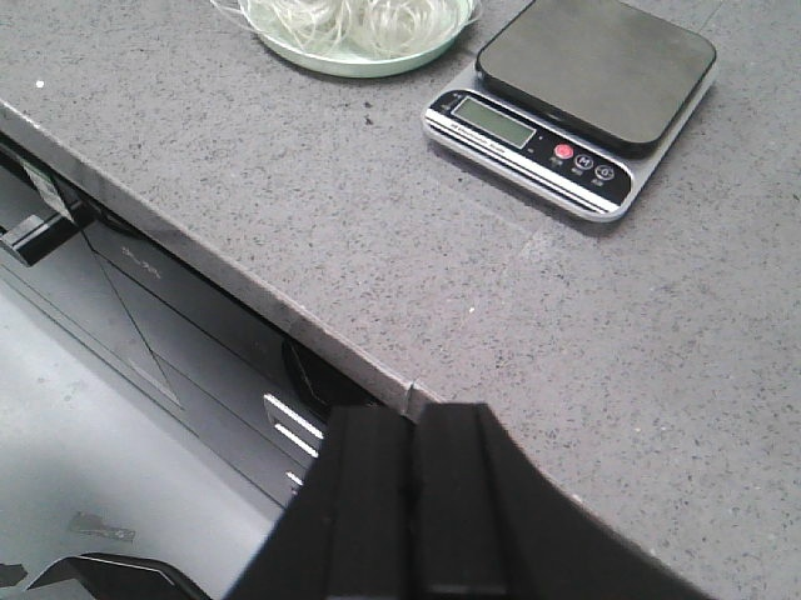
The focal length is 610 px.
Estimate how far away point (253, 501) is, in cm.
110.9
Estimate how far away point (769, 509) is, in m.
0.302
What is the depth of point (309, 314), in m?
0.345
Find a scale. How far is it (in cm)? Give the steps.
Position in the image: (577, 99)
Edges: (486, 46), (671, 143)
Apparent size = sqrt((671 - 486)^2 + (143 - 46)^2) = 209 px
Physical size: about 14.1 cm
Depth = focal length * physical size / apparent size = 610 * 14.1 / 209 = 41.2 cm
